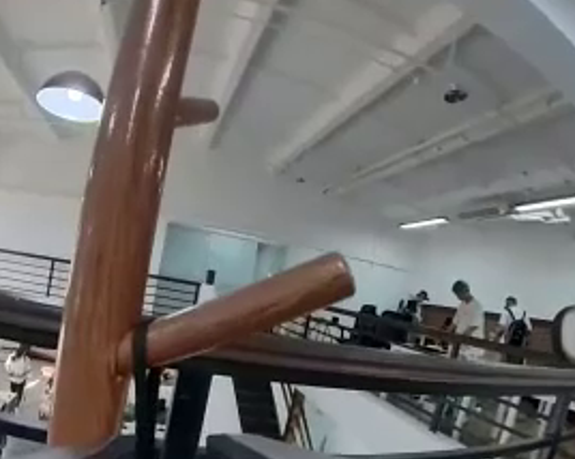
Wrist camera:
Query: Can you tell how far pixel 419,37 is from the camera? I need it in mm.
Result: Estimated at 3245 millimetres.
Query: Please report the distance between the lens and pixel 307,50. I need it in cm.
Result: 354.5 centimetres.
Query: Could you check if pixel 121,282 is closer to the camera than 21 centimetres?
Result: yes
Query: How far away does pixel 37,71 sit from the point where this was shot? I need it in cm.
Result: Its depth is about 333.9 centimetres.
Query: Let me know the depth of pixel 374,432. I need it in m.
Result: The depth is 3.337 metres.
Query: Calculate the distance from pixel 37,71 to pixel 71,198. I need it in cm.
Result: Roughly 236.8 centimetres.
